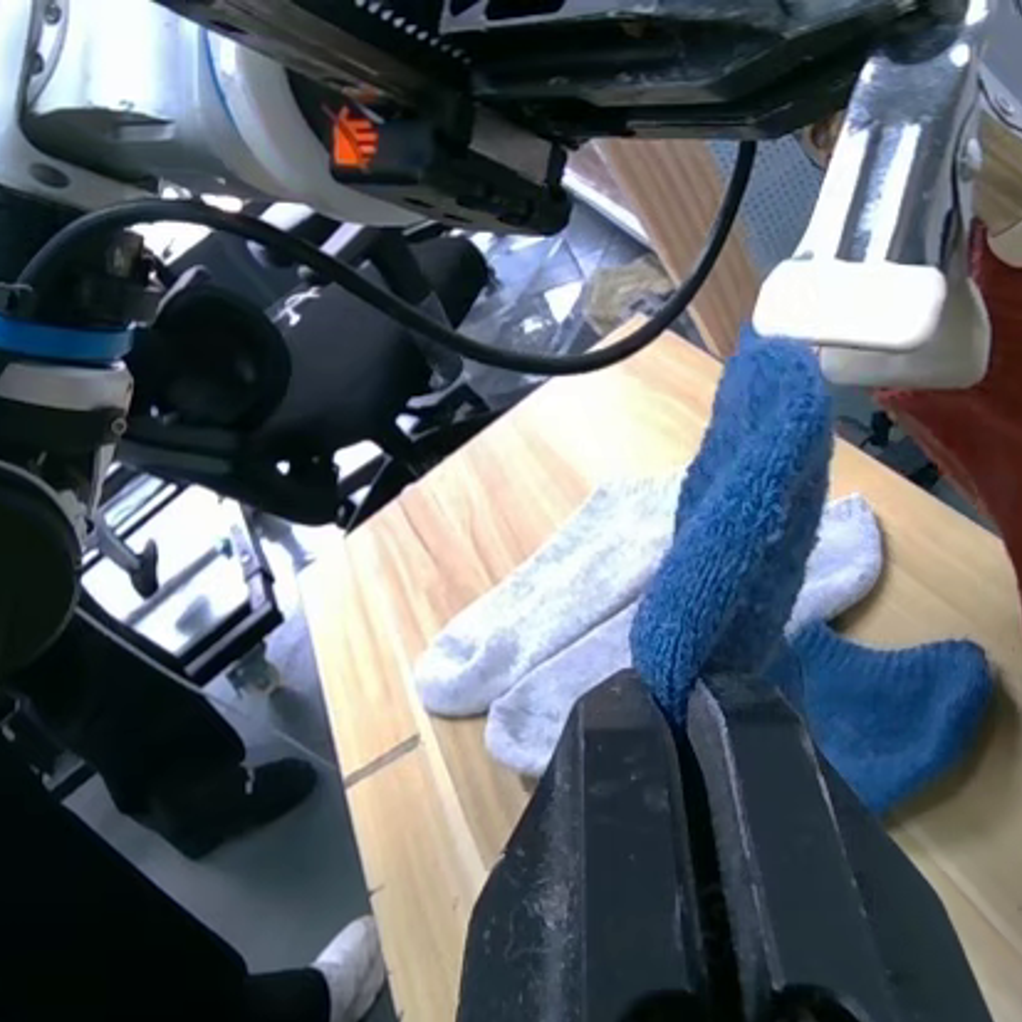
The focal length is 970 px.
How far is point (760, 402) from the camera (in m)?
0.112
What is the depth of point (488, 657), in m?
0.464
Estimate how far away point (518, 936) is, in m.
0.063
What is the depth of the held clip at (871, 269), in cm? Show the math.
Physical span ≈ 4.1 cm
Edge pixels: (870, 61), (872, 387)
Span in pixels = sqrt((872 - 870)^2 + (387 - 61)^2) = 326 px
Distance = focal length * physical span / span in pixels = 970 * 4.1 / 326 = 12.2 cm
